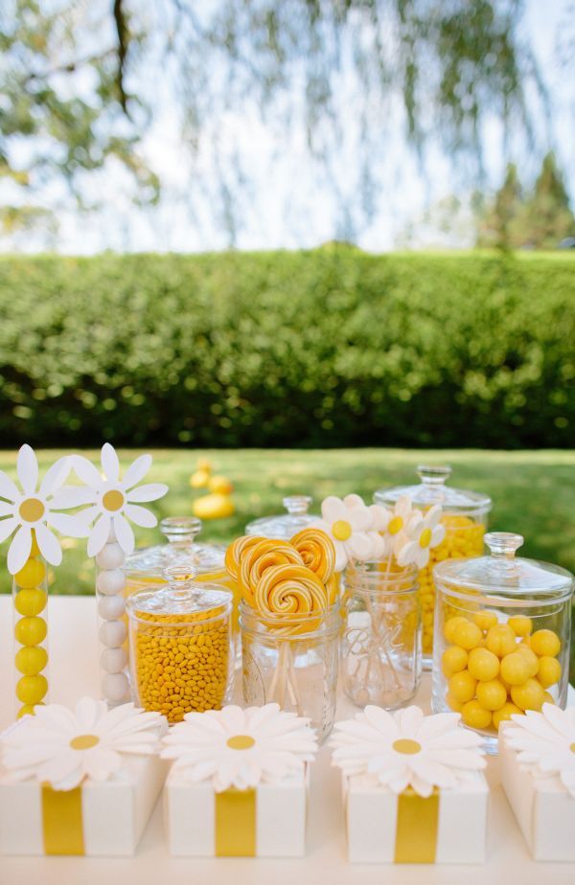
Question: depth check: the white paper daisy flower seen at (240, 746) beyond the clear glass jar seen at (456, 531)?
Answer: No

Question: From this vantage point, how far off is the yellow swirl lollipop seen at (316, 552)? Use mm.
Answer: Depth: 894 mm.

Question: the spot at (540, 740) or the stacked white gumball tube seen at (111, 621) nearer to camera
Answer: Looks like the spot at (540, 740).

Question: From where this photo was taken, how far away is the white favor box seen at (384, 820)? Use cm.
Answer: I'd estimate 73.7 cm.

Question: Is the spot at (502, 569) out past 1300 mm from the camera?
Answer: No

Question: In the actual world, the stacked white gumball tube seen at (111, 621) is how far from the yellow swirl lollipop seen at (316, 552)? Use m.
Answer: That's roughly 0.196 m.

